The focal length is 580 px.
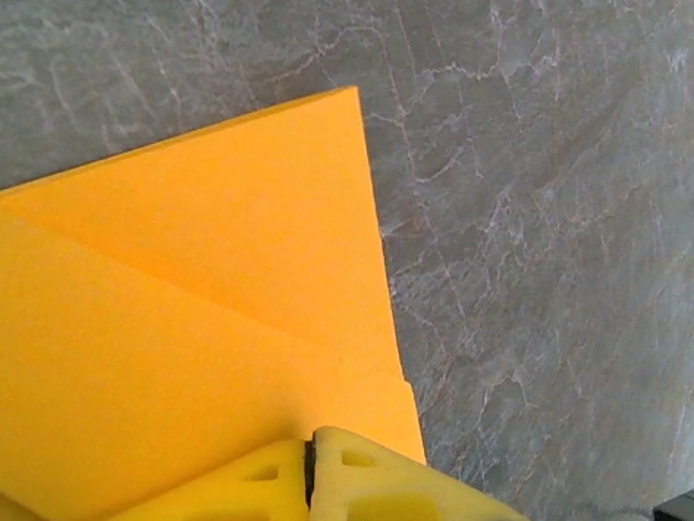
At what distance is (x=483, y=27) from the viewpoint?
130 mm

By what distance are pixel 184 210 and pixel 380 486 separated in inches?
1.71

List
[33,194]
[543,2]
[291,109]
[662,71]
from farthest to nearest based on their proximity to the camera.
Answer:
[662,71]
[543,2]
[291,109]
[33,194]

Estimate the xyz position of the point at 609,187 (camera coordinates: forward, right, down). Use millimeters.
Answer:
(199, 88, -25)

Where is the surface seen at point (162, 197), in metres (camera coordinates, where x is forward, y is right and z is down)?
(0.073, -0.024, -0.008)

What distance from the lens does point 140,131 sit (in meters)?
0.071

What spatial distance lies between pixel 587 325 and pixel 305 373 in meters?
0.132

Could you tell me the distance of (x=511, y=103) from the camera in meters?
0.142

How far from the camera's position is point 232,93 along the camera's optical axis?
81 millimetres

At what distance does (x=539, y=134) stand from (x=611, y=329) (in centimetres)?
9.2

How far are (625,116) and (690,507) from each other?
127mm

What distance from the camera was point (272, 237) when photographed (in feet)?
0.286

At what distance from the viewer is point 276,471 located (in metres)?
0.077

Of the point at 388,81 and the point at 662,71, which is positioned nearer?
the point at 388,81

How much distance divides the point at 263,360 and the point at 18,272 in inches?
1.49

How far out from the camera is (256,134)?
83 millimetres

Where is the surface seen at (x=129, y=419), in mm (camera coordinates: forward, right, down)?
(71, -27, 20)

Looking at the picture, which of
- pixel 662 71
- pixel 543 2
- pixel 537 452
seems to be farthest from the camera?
pixel 662 71

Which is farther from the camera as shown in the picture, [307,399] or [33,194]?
[307,399]

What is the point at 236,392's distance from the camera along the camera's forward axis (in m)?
0.083

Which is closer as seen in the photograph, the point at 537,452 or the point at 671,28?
the point at 537,452

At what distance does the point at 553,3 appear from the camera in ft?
0.511

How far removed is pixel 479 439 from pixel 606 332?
0.294 feet
